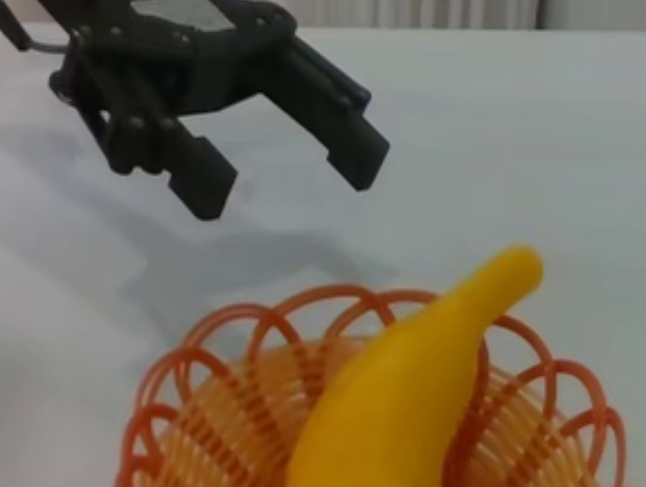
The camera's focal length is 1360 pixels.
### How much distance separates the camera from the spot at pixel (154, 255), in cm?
Approximately 53.2 centimeters.

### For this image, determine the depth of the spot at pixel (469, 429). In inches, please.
The camera is 15.2 inches from the spot at pixel (469, 429).

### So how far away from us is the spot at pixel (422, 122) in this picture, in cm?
Roughly 68.1 centimeters.

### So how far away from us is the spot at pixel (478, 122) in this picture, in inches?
The spot at pixel (478, 122) sits about 27.0 inches away.

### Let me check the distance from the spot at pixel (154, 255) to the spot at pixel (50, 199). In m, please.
It's about 0.071 meters.

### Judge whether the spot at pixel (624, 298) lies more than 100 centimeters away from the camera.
no

